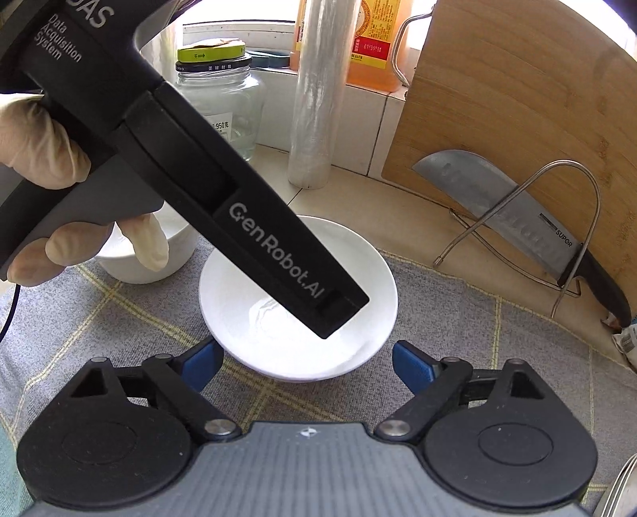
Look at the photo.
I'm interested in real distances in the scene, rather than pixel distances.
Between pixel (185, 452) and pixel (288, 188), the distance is 298 mm.
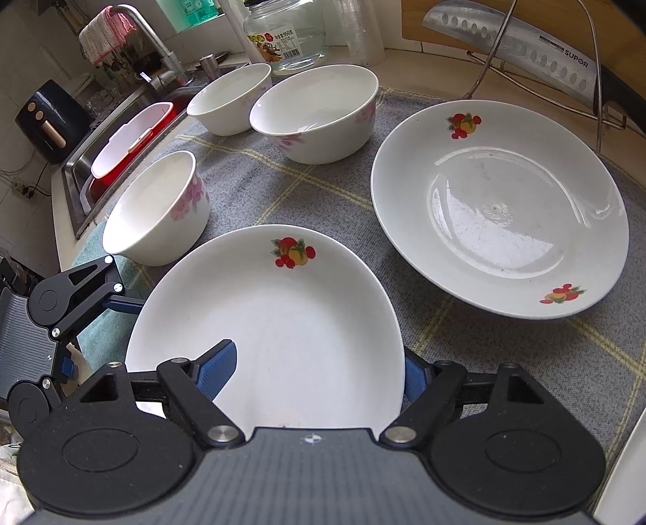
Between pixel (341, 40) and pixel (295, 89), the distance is 240 mm.
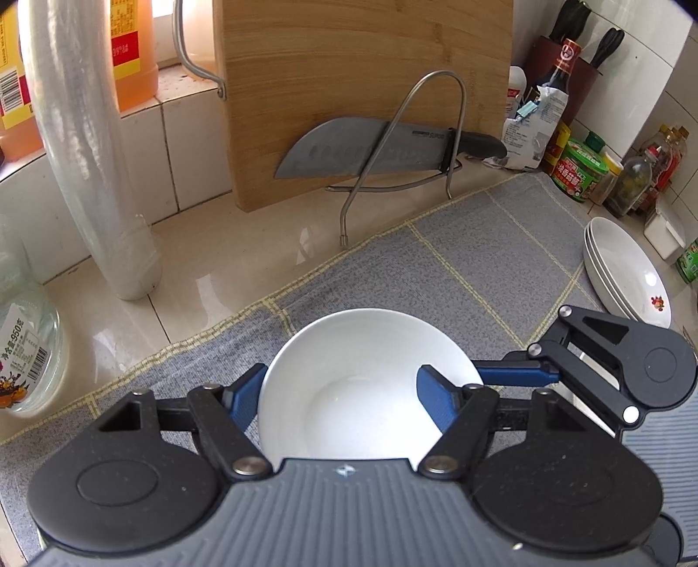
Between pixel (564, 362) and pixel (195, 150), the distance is 290 mm.
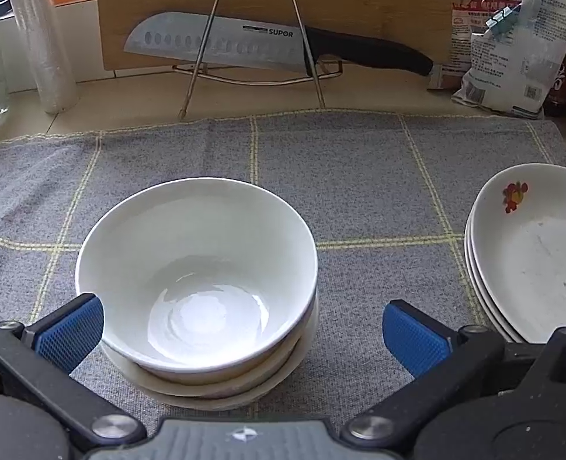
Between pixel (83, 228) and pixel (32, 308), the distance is 81 mm.
